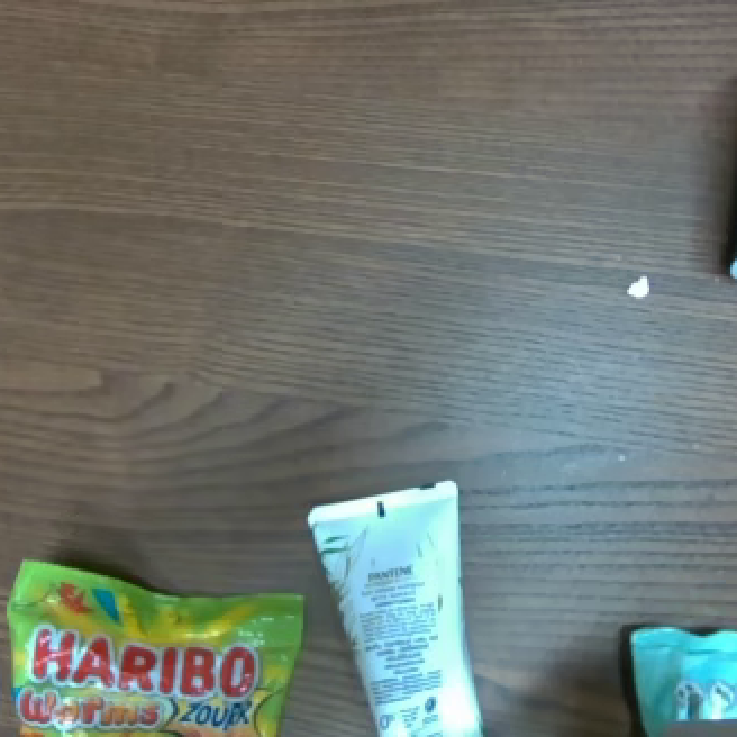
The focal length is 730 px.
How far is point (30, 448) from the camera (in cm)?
39.6
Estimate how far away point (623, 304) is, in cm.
38.3
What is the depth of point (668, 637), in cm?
36.0
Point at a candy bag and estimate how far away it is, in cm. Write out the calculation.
Position in the image: (149, 672)
Opposite edges: (14, 682), (279, 717)
Apparent size = √((279 - 14)² + (717 - 682)²) = 267 px
True size ≈ 12.7 cm
Distance from the camera = focal length × true size / apparent size = 730 × 12.7 / 267 = 34.7 cm
